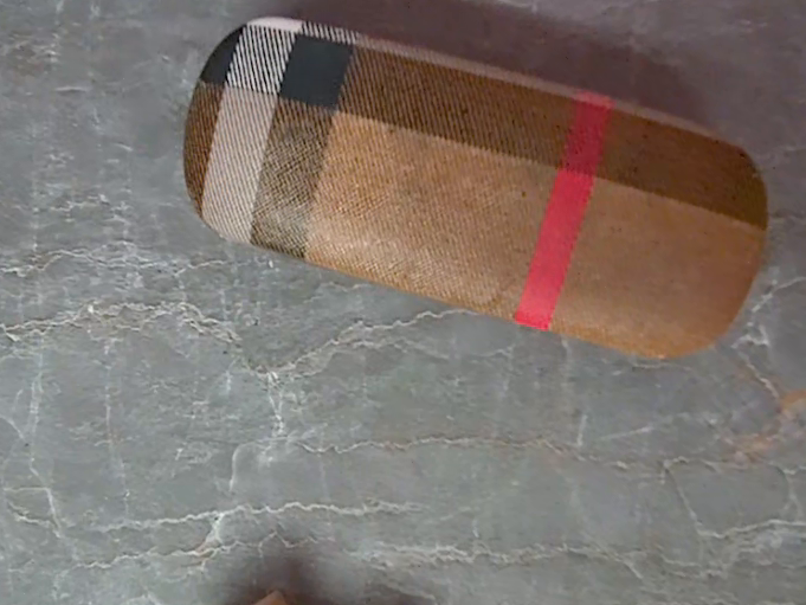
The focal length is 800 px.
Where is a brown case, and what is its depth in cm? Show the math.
Location: (477, 187)
Edge pixels: (190, 111), (757, 261)
Apparent span = sqrt((757 - 190)^2 + (261 - 111)^2) = 587 px
True span: about 15.8 cm
Depth = focal length * true span / apparent span = 800 * 15.8 / 587 = 21.5 cm
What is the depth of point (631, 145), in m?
0.20
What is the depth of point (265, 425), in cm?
25.1
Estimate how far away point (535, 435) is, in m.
0.24
